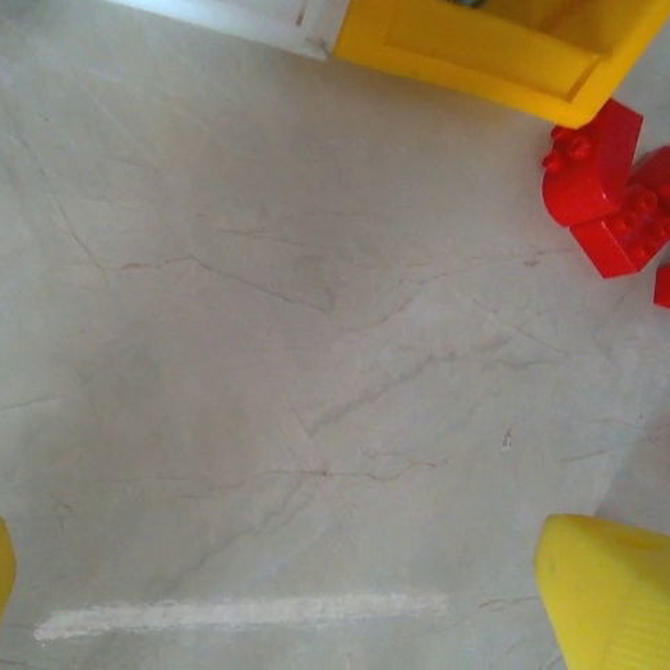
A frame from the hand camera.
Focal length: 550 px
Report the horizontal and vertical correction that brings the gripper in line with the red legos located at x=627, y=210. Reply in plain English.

Move the gripper 16.5 centimeters to the right and 1.5 centimeters up.

